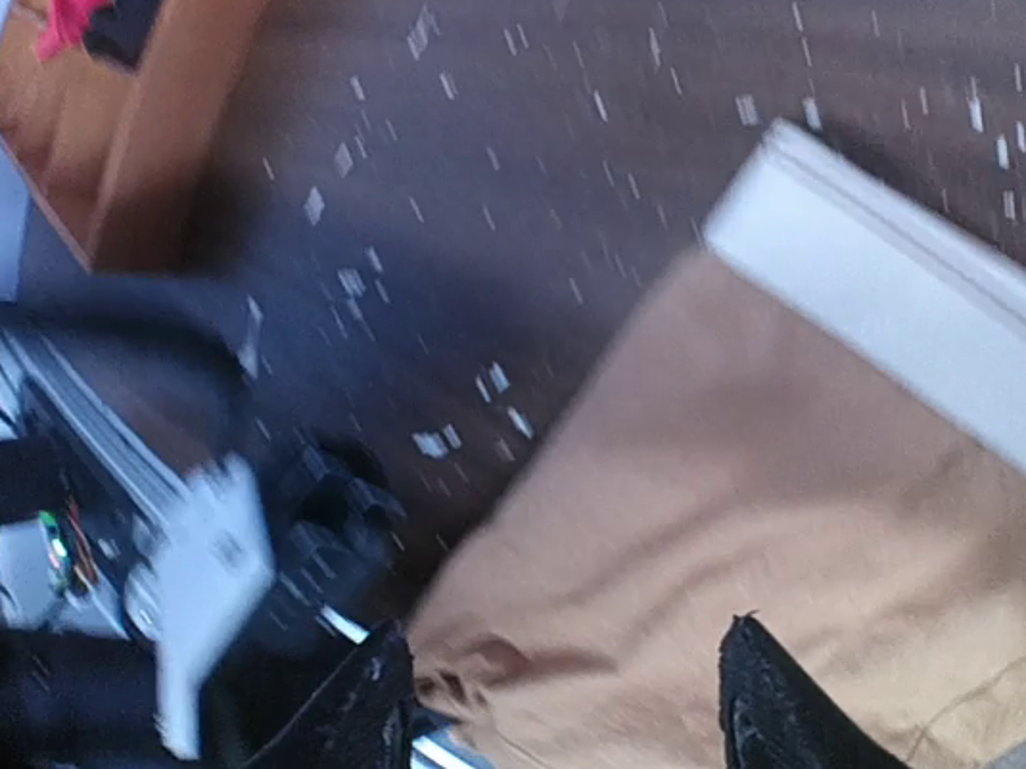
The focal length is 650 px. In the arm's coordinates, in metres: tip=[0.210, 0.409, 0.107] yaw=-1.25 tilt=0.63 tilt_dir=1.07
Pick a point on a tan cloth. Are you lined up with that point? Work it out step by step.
Tan cloth: at (741, 466)
Spot straight below the gripper: (707, 506)
Offset right in the image ≈ 0.009 m
Offset up in the image ≈ 0.012 m
Image right, in the arm's axes = (cos(yaw), sin(yaw)) = (cos(-1.25), sin(-1.25)) = (0.315, -0.949)
Image up, in the arm's axes = (-sin(yaw), cos(yaw)) = (0.949, 0.315)
Move = offset right * image right + offset up * image up = 0.009 * (0.315, -0.949) + 0.012 * (0.949, 0.315) = (0.014, -0.005) m
Goal = tip + move = (0.210, 0.409) + (0.014, -0.005) = (0.224, 0.404) m
Distance to move = sqrt(0.014^2 + (-0.005)^2) = 0.015 m
Lined up (within 0.02 m)? 0.015 < 0.02, so yes
